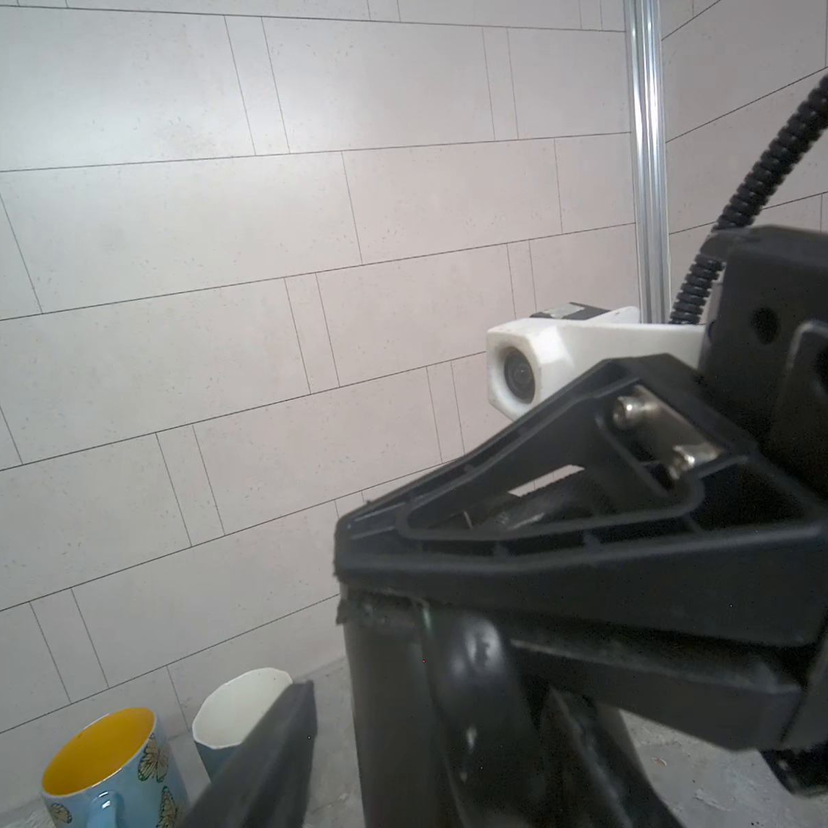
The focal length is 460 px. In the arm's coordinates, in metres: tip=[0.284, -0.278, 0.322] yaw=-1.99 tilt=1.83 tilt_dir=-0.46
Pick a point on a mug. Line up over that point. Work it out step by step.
Mug: at (112, 783)
Where the gripper would land: (423, 708)
Error right in the image ≈ -0.278 m
Error up in the image ≈ 0.218 m (as if seen from straight overhead; perspective puts the point's pixel below the landing spot)
Image right, in the arm's axes = (cos(yaw), sin(yaw)) = (cos(-1.99), sin(-1.99)) = (-0.407, -0.913)
Image up, in the arm's axes = (-sin(yaw), cos(yaw)) = (0.913, -0.407)
Move = error right * image right + error up * image up = -0.278 * (-0.407, -0.913) + 0.218 * (0.913, -0.407) = (0.312, 0.165) m
New position = tip + move = (0.284, -0.278) + (0.312, 0.165) = (0.596, -0.113) m
Length of the move = sqrt(0.312^2 + 0.165^2) = 0.353 m
Lined up before moving (within 0.02 m)? 0.353 >= 0.02, so no
